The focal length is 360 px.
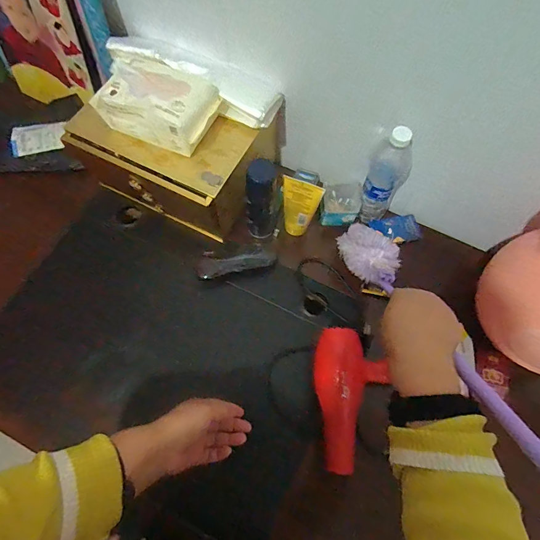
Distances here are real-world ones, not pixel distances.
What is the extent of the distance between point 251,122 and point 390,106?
0.45m

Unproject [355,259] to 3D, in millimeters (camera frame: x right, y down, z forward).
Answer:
(149, -18, 631)

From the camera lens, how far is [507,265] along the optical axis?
1.901ft

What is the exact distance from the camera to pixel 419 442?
31.7 cm

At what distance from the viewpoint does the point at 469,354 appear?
2.073ft

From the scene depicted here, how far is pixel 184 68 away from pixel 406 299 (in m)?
0.51

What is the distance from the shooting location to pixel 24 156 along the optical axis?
794 millimetres

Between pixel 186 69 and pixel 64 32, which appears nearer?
pixel 186 69

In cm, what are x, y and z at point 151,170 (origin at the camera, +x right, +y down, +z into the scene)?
(-20.2, -17.1, 62.2)

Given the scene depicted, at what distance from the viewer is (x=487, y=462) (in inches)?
12.05

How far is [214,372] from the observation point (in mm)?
656

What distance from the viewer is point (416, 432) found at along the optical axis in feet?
1.06

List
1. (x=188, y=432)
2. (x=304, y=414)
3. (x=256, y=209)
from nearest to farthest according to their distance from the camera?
(x=188, y=432) < (x=304, y=414) < (x=256, y=209)

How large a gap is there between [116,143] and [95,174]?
0.16 m

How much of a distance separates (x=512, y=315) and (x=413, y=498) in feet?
1.23

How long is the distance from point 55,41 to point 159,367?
658 mm

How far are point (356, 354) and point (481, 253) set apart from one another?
0.40 metres

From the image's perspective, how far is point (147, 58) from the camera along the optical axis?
60.0 centimetres

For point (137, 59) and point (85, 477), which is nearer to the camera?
point (85, 477)

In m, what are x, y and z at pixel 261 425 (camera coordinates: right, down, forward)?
(-0.015, 0.273, 0.638)

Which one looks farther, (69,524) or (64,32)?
(64,32)

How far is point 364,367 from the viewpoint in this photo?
59.5 centimetres

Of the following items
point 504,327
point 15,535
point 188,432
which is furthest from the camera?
point 504,327
